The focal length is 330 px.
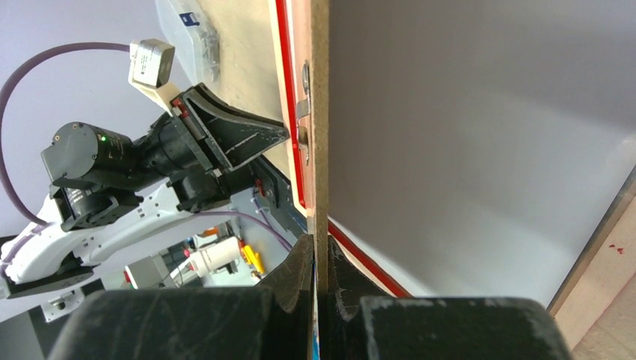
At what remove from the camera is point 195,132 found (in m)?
0.364

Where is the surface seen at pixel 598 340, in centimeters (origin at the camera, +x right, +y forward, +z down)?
(16.4, 19.2, 9.3)

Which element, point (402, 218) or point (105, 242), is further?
point (105, 242)

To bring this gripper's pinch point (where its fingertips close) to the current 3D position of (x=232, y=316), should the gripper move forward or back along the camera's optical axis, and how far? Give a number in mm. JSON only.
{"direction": "back", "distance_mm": 116}

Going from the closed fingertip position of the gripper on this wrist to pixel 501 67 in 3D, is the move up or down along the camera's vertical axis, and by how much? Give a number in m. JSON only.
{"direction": "up", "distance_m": 0.091}

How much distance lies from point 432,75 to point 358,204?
17.8 centimetres

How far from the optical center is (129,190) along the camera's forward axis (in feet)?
1.323

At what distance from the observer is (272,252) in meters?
0.779

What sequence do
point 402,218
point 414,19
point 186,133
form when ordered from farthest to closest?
point 186,133 → point 402,218 → point 414,19

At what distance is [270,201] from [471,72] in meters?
0.478

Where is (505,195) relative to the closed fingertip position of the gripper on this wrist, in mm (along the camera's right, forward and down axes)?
(118, 59, -19)

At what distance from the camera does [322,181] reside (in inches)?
3.62

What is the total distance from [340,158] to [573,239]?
22.5 cm

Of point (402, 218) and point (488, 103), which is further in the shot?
point (402, 218)

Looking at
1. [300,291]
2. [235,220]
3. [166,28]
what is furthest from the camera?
[235,220]

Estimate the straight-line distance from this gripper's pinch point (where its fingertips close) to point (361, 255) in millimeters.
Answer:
266

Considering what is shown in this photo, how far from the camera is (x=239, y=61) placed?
1.641 ft

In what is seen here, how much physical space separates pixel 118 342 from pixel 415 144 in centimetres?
24.9

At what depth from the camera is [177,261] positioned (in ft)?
4.497

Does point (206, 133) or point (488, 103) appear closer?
point (488, 103)

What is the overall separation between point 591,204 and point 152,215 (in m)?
0.574

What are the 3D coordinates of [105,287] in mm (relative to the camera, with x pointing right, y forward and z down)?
(-811, 1194, 382)

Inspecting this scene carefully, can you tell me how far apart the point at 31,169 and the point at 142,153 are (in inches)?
19.91

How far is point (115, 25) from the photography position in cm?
64.2

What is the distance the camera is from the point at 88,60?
0.648 m

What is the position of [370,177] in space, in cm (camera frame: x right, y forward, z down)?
(4.7, 32.6, -0.7)

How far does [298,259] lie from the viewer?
10.7cm
